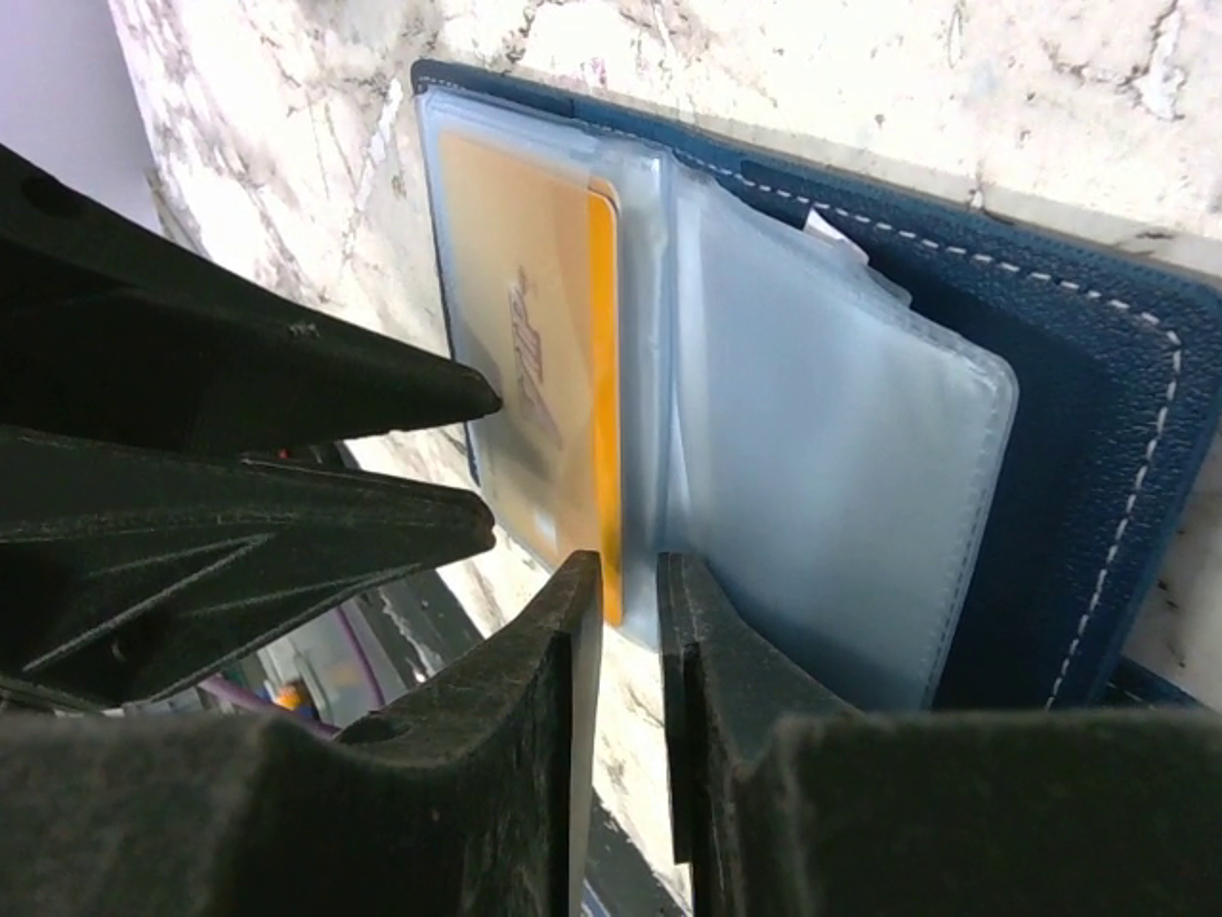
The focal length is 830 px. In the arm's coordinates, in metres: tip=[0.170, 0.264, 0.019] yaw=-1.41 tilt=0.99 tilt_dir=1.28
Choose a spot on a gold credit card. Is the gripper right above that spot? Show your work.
Gold credit card: at (533, 253)
Where the gripper would land: (640, 563)
Offset right in the image ≈ -0.026 m
Offset up in the image ≈ 0.051 m
Image right, in the arm's axes = (cos(yaw), sin(yaw)) = (cos(-1.41), sin(-1.41)) = (0.160, -0.987)
Image up, in the arm's axes = (-sin(yaw), cos(yaw)) = (0.987, 0.160)
Move = offset right · image right + offset up · image up = -0.026 · (0.160, -0.987) + 0.051 · (0.987, 0.160) = (0.046, 0.034) m
New position = tip + move = (0.170, 0.264) + (0.046, 0.034) = (0.216, 0.298) m
Length of the move = √(0.046² + 0.034²) = 0.057 m
Lined up (within 0.02 m)? 0.057 ≥ 0.02, so no
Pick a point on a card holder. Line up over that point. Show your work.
Card holder: at (1119, 339)
Where the gripper would land: (640, 563)
Offset right in the image ≈ 0.069 m
Offset up in the image ≈ 0.062 m
Image right, in the arm's axes = (cos(yaw), sin(yaw)) = (cos(-1.41), sin(-1.41)) = (0.160, -0.987)
Image up, in the arm's axes = (-sin(yaw), cos(yaw)) = (0.987, 0.160)
Move = offset right · image right + offset up · image up = 0.069 · (0.160, -0.987) + 0.062 · (0.987, 0.160) = (0.072, -0.058) m
New position = tip + move = (0.170, 0.264) + (0.072, -0.058) = (0.242, 0.206) m
Length of the move = √(0.072² + (-0.058)²) = 0.092 m
Lined up already (within 0.02 m)? 0.092 ≥ 0.02, so no
